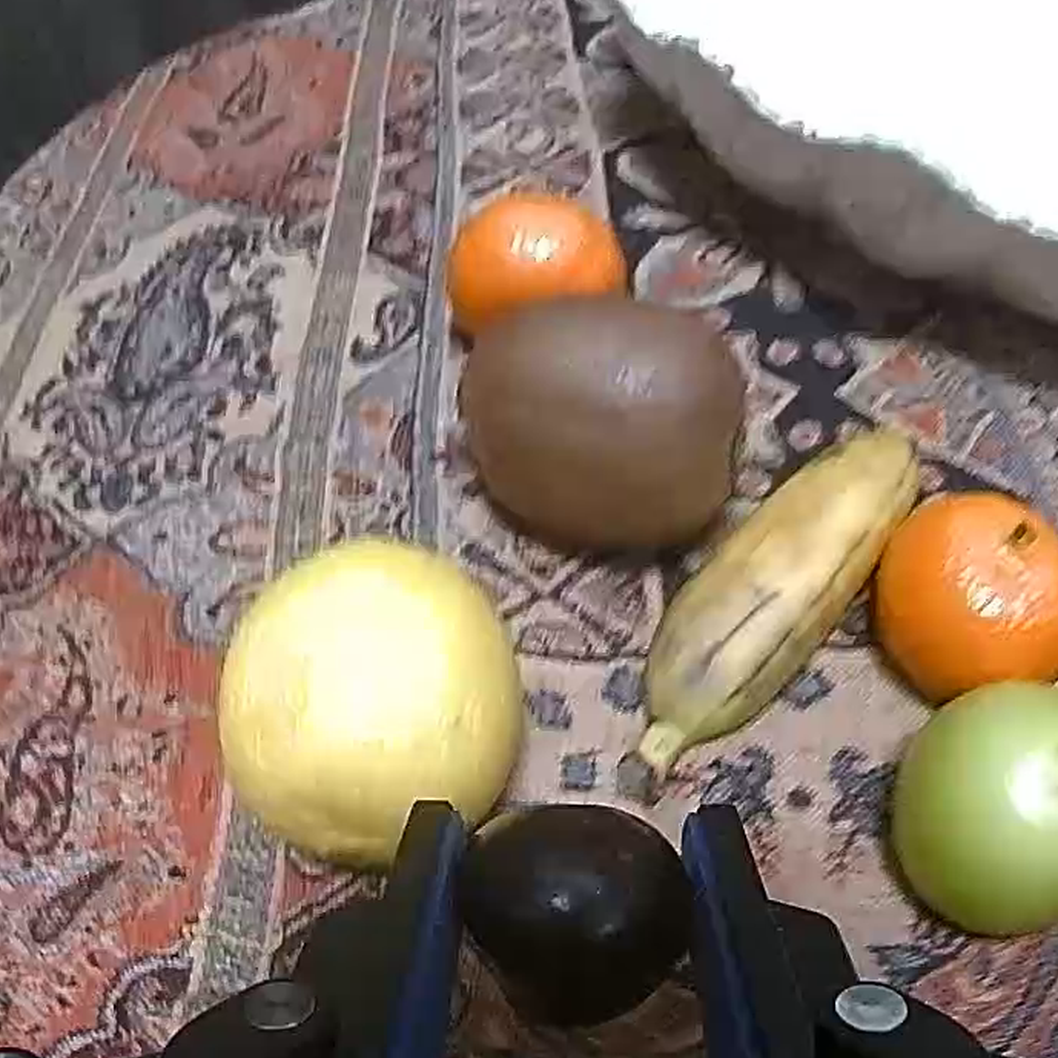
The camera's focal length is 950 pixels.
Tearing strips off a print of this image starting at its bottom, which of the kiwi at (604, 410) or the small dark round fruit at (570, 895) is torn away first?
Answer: the small dark round fruit
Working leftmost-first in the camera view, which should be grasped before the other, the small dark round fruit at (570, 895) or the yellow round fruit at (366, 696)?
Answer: the yellow round fruit
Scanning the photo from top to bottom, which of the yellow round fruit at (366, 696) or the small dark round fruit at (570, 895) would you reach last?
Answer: the small dark round fruit
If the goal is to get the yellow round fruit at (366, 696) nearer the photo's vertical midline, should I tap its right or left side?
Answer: left
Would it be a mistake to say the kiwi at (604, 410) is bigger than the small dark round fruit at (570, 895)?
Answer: no
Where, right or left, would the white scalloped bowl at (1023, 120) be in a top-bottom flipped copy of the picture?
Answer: right
